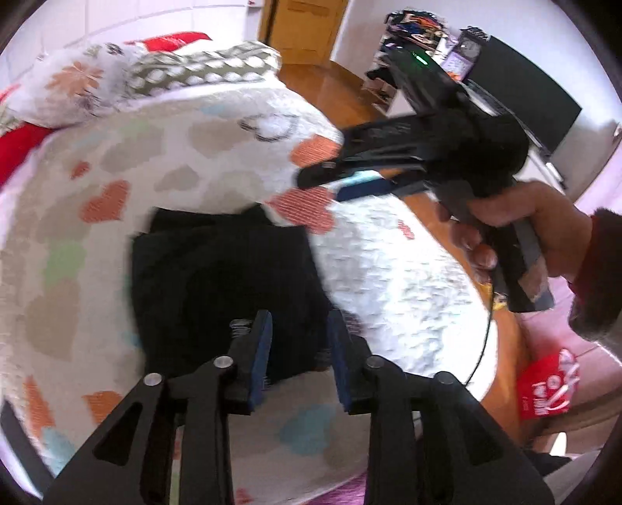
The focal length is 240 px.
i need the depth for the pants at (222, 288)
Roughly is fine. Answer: 9 in
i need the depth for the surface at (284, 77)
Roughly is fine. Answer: 75 in
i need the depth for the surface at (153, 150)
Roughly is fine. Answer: 13 in
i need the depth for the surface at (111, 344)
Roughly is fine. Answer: 7 in
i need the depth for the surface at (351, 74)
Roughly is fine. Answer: 81 in
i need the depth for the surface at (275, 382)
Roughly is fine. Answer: 8 in
